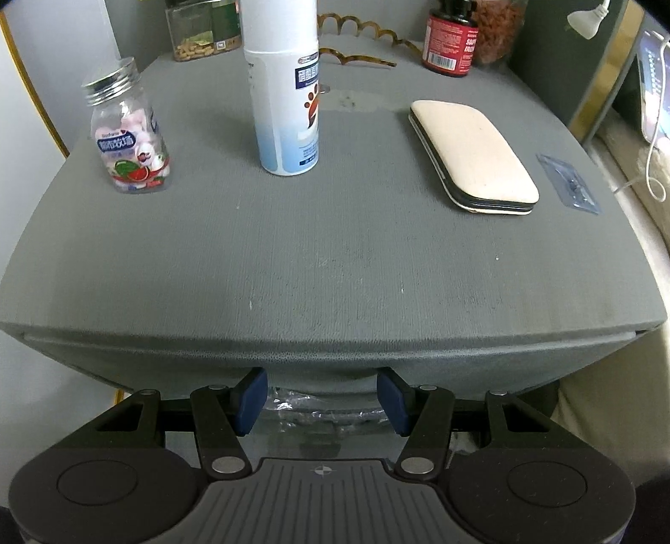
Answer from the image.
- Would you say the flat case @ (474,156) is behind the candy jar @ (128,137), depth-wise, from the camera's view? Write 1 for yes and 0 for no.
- 1
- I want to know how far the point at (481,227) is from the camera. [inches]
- 6.0 in
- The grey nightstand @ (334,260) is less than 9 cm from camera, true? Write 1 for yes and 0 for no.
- 0
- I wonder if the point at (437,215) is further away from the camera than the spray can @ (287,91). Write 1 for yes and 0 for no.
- 1
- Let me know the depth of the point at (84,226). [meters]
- 0.144 m
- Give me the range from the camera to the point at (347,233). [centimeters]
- 14.4 cm
